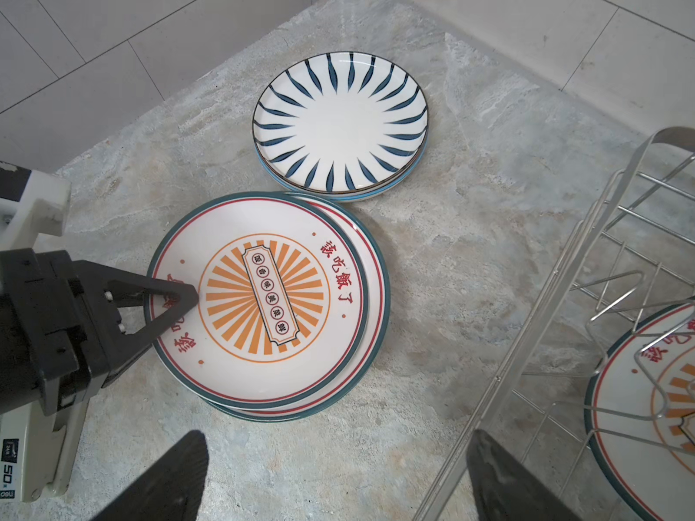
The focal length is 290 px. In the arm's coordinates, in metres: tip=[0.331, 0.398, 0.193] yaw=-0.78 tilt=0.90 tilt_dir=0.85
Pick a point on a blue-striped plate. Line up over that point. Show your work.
Blue-striped plate: pixel (340, 122)
Spot straight below the gripper: (339, 433)
Gap right in the image ≈ 0.007 m
Gap up in the image ≈ 0.313 m
Image right, in the arm's axes = (cos(yaw), sin(yaw)) = (cos(-0.78), sin(-0.78)) = (0.711, -0.703)
Image up, in the arm's axes = (-sin(yaw), cos(yaw)) = (0.703, 0.711)
Move = gap right × image right + gap up × image up = 0.007 × (0.711, -0.703) + 0.313 × (0.703, 0.711) = (0.225, 0.218) m
New position = tip + move = (0.331, 0.398) + (0.225, 0.218) = (0.556, 0.616) m
Length of the move = √(0.225² + 0.218²) = 0.313 m
Already lined up (within 0.02 m)? 0.313 ≥ 0.02, so no
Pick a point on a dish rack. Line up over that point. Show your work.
Dish rack: pixel (620, 274)
Spot straight below the gripper: (339, 433)
Gap right in the image ≈ 0.276 m
Gap up in the image ≈ 0.129 m
Image right, in the arm's axes = (cos(yaw), sin(yaw)) = (cos(-0.78), sin(-0.78)) = (0.711, -0.703)
Image up, in the arm's axes = (-sin(yaw), cos(yaw)) = (0.703, 0.711)
Move = gap right × image right + gap up × image up = 0.276 × (0.711, -0.703) + 0.129 × (0.703, 0.711) = (0.287, -0.102) m
New position = tip + move = (0.331, 0.398) + (0.287, -0.102) = (0.618, 0.296) m
Length of the move = √(0.287² + (-0.102)²) = 0.305 m
Already lined up (within 0.02 m)? 0.305 ≥ 0.02, so no
